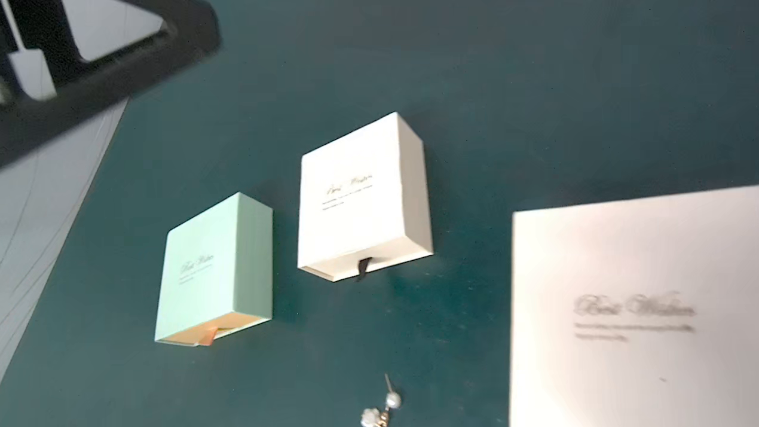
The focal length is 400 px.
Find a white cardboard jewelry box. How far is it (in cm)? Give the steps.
Pixel: (362, 177)
Endpoints: (300, 203), (427, 191)
Apparent size = √((427 - 300)² + (203 - 191)²) = 128 px
True size ≈ 8.5 cm
Distance from the camera = focal length × true size / apparent size = 400 × 8.5 / 128 = 26.6 cm
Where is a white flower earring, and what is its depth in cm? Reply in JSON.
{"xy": [374, 418], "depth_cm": 23.7}
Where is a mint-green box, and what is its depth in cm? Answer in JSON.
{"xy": [214, 299], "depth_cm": 29.5}
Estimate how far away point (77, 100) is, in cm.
10.8
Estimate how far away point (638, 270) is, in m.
0.162
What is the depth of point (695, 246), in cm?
15.4
